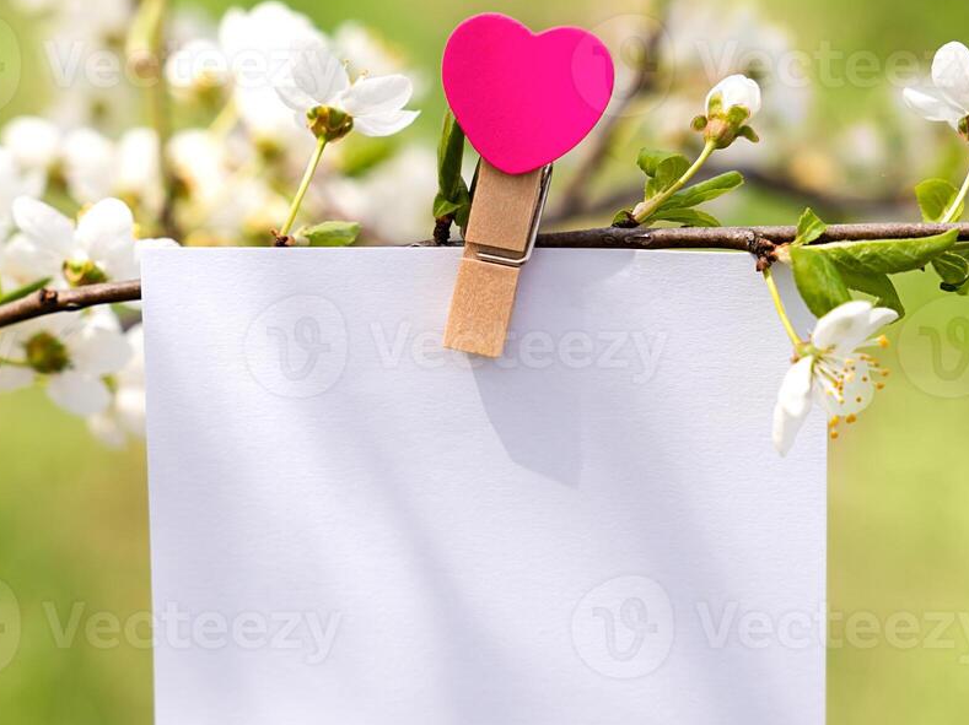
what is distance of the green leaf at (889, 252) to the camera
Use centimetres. It's roughly 19.5 cm from the lens.
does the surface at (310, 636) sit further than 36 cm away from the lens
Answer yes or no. No.
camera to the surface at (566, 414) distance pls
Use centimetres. Roughly 21.2 cm.
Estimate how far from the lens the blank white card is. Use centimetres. 21.7 cm, roughly.
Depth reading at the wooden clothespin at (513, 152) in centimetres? Its depth is about 20.1 cm.
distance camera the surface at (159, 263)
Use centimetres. About 20.9 cm.
